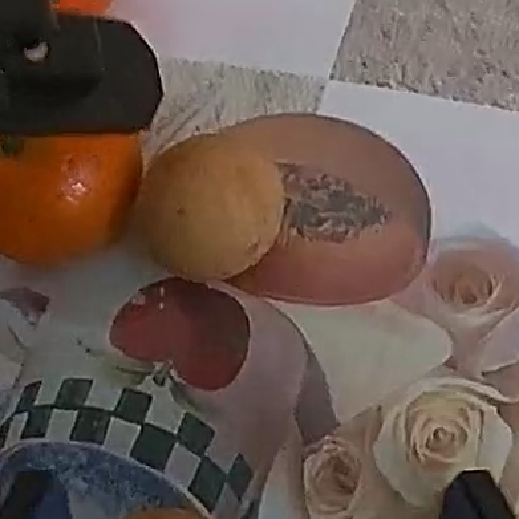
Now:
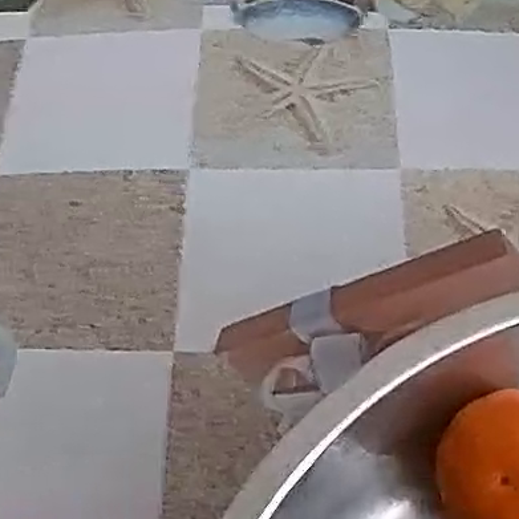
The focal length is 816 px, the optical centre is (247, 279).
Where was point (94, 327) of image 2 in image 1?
out of view
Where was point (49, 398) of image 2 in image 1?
out of view
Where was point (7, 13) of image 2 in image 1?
out of view
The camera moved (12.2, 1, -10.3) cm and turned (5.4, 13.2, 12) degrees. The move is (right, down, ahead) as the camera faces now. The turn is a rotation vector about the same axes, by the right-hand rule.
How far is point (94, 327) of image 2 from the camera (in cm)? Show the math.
Same point in image 1: out of view, so can't triangulate
Depth: about 23.5 cm
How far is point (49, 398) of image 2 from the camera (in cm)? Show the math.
Same point in image 1: out of view, so can't triangulate
Depth: about 22.5 cm
